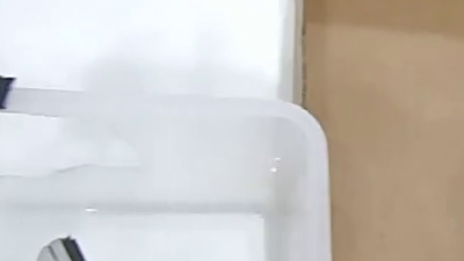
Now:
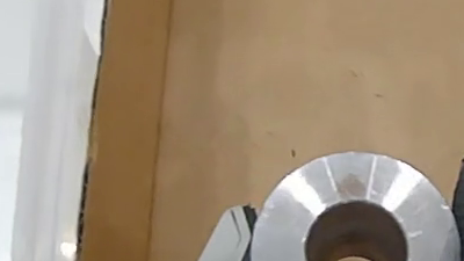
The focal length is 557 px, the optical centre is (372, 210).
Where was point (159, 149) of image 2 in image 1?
hidden
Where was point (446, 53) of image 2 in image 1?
out of view
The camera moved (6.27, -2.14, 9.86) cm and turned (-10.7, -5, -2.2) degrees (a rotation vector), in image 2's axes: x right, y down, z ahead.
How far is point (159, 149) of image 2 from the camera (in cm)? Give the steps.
Match in image 1: hidden, so can't triangulate
Estimated depth ~ 20.7 cm
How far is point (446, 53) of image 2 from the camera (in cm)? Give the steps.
Match in image 1: out of view, so can't triangulate
Estimated depth ~ 22.9 cm
